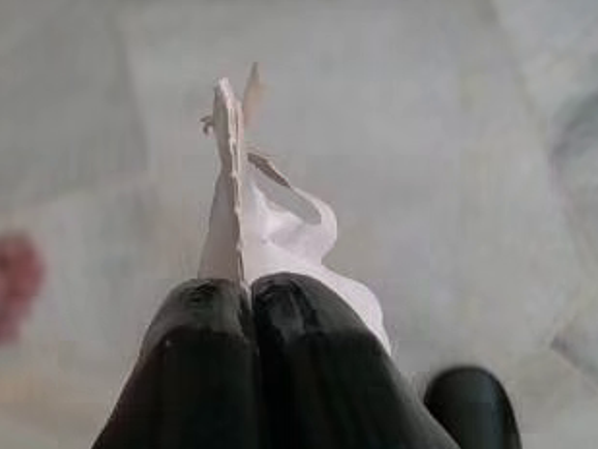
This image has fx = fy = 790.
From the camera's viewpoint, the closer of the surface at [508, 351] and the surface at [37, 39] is the surface at [508, 351].
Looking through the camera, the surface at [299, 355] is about 72mm away.
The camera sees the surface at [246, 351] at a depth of 72mm.
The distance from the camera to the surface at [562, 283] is 653mm.
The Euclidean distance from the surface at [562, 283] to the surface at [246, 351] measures 618mm.
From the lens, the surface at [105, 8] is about 753mm away.
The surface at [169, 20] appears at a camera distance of 739mm.
